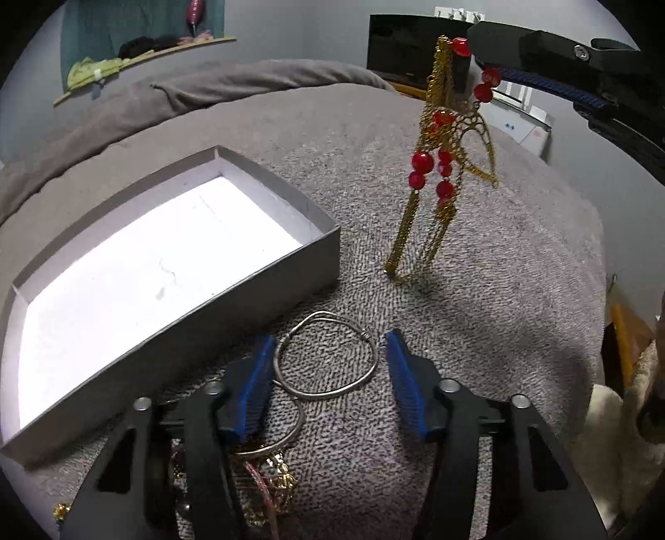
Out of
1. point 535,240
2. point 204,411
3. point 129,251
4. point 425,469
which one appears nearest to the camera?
point 204,411

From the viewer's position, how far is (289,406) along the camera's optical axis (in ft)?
0.319

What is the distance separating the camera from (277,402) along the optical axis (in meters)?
0.099

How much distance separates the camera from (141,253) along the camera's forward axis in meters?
0.162

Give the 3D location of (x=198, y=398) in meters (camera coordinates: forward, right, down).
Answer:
(0.067, -0.043, 0.040)

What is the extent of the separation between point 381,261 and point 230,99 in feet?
2.252

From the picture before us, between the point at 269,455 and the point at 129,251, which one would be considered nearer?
the point at 269,455

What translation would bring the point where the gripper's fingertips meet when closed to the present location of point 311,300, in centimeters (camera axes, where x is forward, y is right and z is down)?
(0.5, -1.1, -2.1)

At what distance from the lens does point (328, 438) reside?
8.9 cm

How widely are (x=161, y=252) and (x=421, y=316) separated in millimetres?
183

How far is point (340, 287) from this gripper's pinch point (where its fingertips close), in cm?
3.0

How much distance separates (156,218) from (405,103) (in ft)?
2.058

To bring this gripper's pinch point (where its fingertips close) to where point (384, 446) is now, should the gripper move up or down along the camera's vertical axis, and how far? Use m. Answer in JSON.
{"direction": "down", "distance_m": 0.038}

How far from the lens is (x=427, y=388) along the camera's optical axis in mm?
73

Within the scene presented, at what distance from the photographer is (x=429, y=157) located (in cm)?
8.6

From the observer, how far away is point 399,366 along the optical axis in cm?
9.1

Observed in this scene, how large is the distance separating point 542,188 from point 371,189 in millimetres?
327

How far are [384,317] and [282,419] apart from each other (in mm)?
70

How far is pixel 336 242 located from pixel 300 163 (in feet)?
0.524

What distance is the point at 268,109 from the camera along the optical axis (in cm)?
44.5

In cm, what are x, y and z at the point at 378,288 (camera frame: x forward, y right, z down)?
(13.9, 2.5, 0.8)

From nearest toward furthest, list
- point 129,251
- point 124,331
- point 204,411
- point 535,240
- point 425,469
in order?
point 204,411 → point 425,469 → point 124,331 → point 129,251 → point 535,240

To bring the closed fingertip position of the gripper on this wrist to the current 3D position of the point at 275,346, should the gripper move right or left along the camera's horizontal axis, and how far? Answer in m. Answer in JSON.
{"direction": "left", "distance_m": 0.026}

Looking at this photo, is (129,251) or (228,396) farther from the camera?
(129,251)

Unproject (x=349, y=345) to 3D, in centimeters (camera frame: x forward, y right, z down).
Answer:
(11.7, 0.8, 3.3)

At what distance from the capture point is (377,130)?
335 mm

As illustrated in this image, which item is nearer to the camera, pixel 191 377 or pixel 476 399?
pixel 476 399
